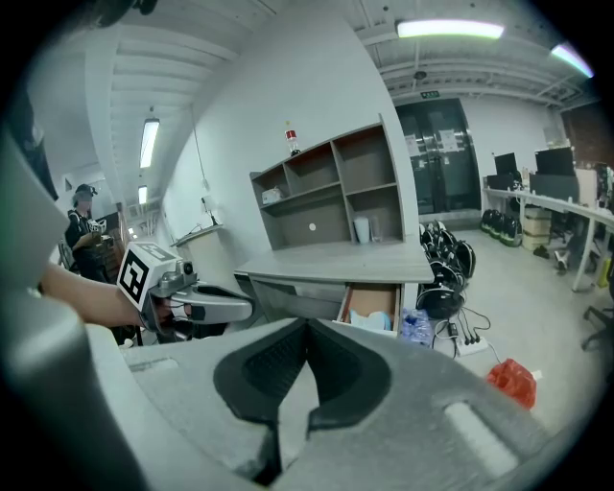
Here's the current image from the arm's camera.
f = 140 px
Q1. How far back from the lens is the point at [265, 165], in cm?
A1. The depth is 99.5 cm.

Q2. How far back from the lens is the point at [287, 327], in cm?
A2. The depth is 9.5 cm.

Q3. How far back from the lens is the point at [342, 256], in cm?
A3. The depth is 66.2 cm.

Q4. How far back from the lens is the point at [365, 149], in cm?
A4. The depth is 65.2 cm.

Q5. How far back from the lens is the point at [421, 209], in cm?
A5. The depth is 259.4 cm.

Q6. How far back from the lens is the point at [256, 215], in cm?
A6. The depth is 122.0 cm.

